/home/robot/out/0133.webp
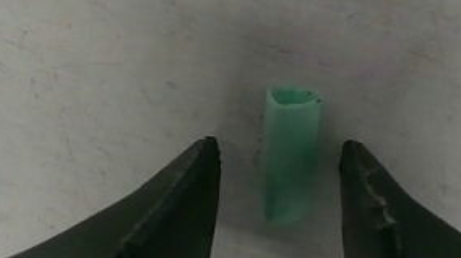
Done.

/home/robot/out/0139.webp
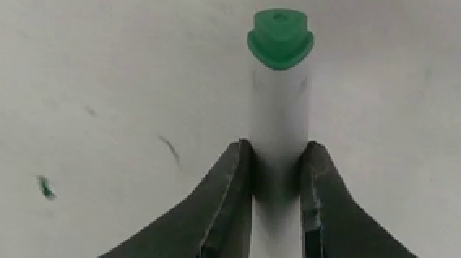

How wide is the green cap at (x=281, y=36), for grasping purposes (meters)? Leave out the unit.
0.013
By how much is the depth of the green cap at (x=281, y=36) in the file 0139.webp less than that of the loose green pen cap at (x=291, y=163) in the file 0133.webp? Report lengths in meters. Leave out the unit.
0.024
